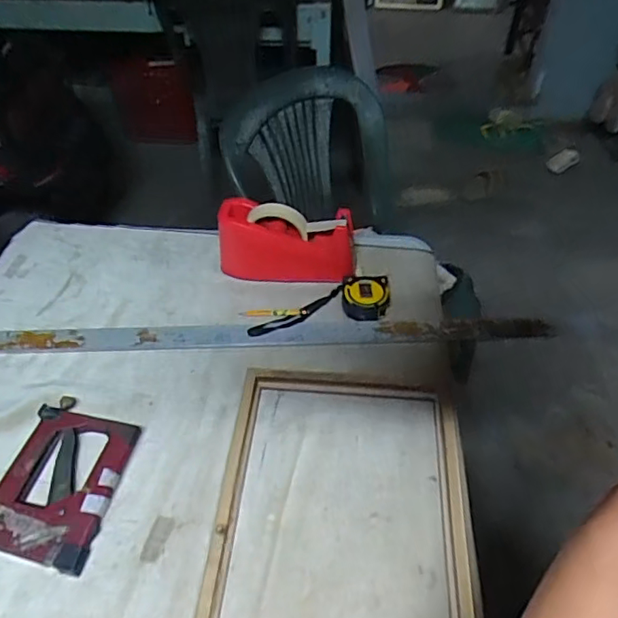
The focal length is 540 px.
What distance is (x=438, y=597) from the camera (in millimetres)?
533

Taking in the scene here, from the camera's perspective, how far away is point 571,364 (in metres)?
1.55

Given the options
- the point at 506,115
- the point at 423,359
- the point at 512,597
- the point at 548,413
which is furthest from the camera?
the point at 506,115

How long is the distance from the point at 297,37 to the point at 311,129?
2.406 ft

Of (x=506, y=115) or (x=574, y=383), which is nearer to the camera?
(x=574, y=383)

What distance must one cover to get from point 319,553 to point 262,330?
304mm

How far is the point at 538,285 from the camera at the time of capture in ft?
7.61

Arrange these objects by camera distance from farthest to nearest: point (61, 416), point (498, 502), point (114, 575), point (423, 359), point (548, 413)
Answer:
point (548, 413) → point (498, 502) → point (423, 359) → point (61, 416) → point (114, 575)

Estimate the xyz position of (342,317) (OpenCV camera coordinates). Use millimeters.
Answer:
(49, 12, 779)

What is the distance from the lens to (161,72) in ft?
7.00

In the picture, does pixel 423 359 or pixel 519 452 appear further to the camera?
pixel 519 452

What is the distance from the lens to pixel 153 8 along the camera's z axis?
1.66 metres

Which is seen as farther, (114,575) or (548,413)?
(548,413)

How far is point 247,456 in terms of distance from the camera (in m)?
0.64

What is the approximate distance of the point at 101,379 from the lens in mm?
722

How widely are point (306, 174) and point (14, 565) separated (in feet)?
3.46

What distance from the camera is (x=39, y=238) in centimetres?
89.9

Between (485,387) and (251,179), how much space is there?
2.577 ft

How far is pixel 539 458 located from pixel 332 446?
0.88 metres

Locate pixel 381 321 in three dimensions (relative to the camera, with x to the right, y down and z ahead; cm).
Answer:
(10.3, 1.8, 77.8)

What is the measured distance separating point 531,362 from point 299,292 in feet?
3.00

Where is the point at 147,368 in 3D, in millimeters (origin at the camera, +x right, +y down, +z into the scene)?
(-218, 81, 730)

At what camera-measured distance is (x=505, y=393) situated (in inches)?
56.67
